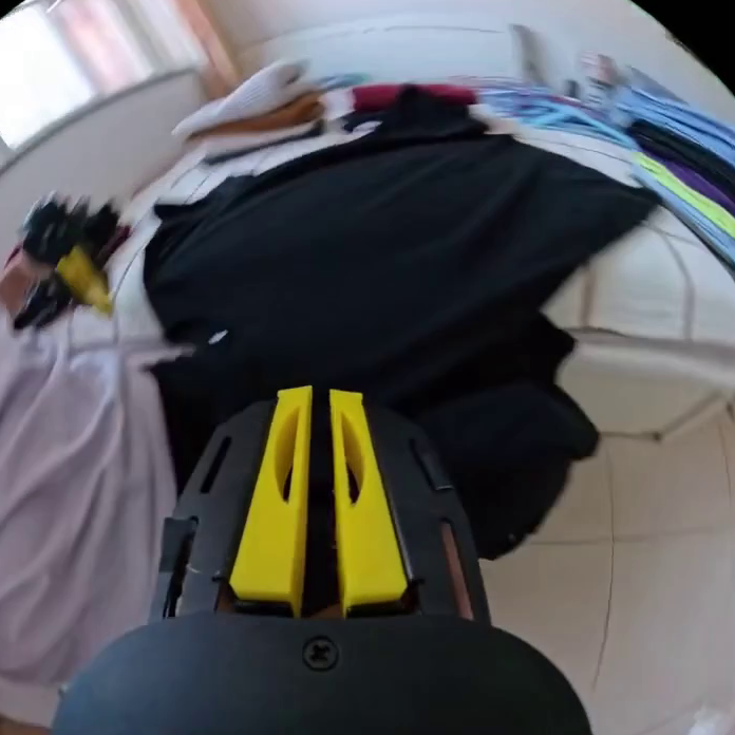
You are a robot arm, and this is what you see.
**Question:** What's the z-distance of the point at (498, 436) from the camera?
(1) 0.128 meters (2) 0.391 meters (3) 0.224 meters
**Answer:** 3

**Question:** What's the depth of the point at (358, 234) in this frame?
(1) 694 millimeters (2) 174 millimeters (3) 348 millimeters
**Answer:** 3

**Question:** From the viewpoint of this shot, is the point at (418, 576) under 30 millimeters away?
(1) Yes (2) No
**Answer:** 2

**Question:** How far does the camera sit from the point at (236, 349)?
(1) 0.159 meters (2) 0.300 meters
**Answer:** 2

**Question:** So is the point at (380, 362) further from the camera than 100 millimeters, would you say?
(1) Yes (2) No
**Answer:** 1

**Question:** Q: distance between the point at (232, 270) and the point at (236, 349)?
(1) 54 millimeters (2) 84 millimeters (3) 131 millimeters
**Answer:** 3

